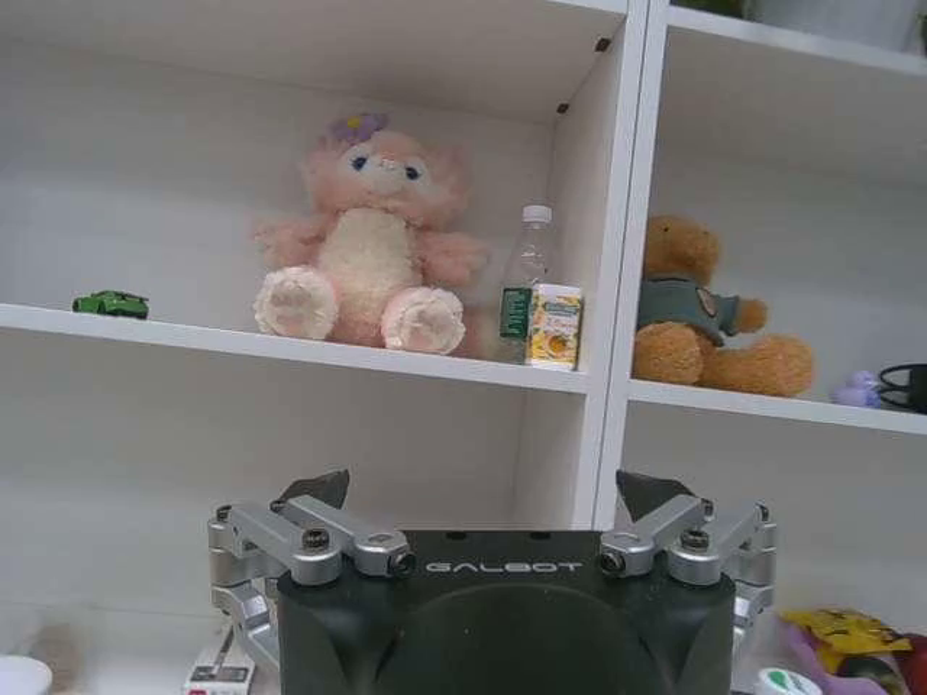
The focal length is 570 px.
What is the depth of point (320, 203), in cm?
62.2
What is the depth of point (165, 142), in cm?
69.1
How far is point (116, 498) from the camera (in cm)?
67.8
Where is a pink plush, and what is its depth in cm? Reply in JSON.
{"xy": [362, 271], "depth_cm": 57.0}
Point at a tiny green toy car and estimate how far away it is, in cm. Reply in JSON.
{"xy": [110, 303], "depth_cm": 49.0}
